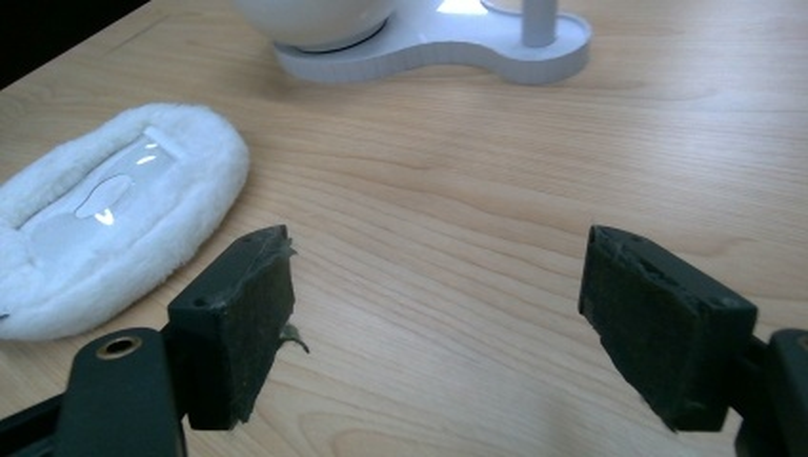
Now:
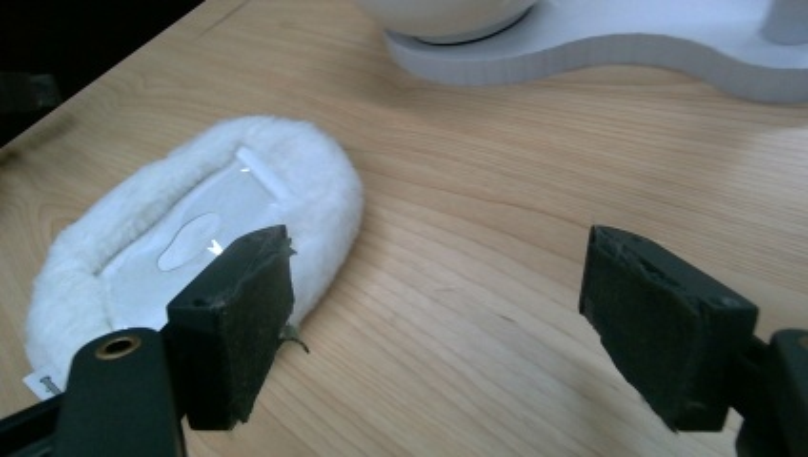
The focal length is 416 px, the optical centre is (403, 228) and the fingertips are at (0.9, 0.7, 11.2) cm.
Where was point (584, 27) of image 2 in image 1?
[415, 37]
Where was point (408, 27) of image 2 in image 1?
[292, 39]
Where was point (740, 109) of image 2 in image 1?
[513, 89]
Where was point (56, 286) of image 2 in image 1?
out of view
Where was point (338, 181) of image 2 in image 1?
[227, 144]
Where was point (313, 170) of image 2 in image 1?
[207, 138]
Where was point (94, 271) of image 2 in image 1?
[15, 226]
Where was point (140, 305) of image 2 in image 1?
[58, 245]
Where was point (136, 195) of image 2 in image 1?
[53, 164]
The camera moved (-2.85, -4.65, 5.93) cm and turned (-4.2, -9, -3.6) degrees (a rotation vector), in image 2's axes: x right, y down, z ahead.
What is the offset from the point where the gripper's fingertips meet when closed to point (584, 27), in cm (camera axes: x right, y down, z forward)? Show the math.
Match in image 1: (415, 37)
Lens distortion: small
Without the rotation = (415, 37) rotated by (4.2, 9, 3.6) degrees = (497, -2)
Parallax in x = 497 − 584 = -87 px
Pixels from centre = 497 − 403 = 94 px
Depth = (focal length × move right − pixels from centre × move ahead) / parallax = (416 × (-2.85) − 94 × 5.93) / (-87) = (-1185.6 − 557.42) / (-87) = -1743.02 / (-87) = 20.0 cm
Right of the camera = (x − centre x) × depth / focal length = (584 − 403) × 20.0 / 416 = 8.7 cm
Down from the camera = (y − centre y) × depth / focal length = (27 − 228) × 20.0 / 416 = -9.7 cm
From the fingertips = (right, down, depth) − fingertips = (8.7, -9.7, 20.0) − (0.9, 0.7, 11.2) = (7.8, -10.4, 8.8) cm
Is that point where the fingertips would close? no
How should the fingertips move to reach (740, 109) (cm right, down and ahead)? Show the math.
Match in image 1: (513, 89)
Lens distortion: small
Without the rotation = (513, 89) rotated by (4.2, 9, 3.6) degrees = (601, 55)
Parallax in x = 601 − 740 = -139 px
Pixels from centre = 601 − 403 = 198 px
Depth = (focal length × move right − pixels from centre × move ahead) / parallax = (416 × (-2.85) − 198 × 5.93) / (-139) = (-1185.6 − 1174.14) / (-139) = -2359.74 / (-139) = 17.0 cm
Right of the camera ≈ 14.0 cm
Down from the camera ≈ -4.9 cm
From the fingertips = (right, down, depth) − fingertips = (14.0, -4.9, 17.0) − (0.9, 0.7, 11.2) = (13.1, -5.6, 5.8) cm
Is that point where the fingertips would close? no
